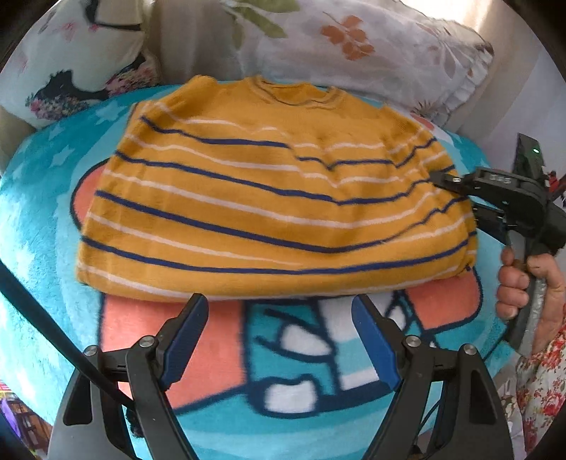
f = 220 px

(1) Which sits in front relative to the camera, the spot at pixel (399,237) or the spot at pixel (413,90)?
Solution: spot at pixel (399,237)
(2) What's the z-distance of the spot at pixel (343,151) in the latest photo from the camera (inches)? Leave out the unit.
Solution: 7.1
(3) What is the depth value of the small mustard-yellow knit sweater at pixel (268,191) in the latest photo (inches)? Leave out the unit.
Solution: 6.2
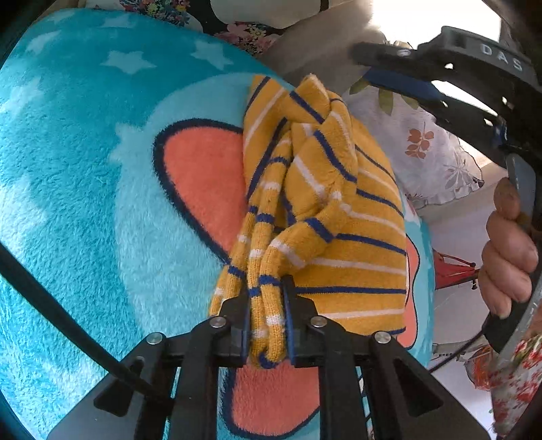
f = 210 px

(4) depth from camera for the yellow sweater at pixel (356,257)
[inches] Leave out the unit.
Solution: 5.5
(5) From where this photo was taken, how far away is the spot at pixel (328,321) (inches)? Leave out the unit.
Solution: 3.0
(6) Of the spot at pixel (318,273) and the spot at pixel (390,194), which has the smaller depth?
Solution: spot at pixel (318,273)
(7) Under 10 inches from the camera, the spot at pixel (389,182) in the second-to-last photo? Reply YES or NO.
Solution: YES
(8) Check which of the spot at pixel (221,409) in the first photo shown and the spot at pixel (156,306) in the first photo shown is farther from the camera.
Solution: spot at pixel (156,306) in the first photo shown
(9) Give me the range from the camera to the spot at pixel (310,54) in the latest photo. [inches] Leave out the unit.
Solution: 9.5
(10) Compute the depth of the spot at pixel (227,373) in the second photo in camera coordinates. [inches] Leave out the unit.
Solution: 4.1
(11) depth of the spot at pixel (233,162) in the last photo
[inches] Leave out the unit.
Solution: 6.1
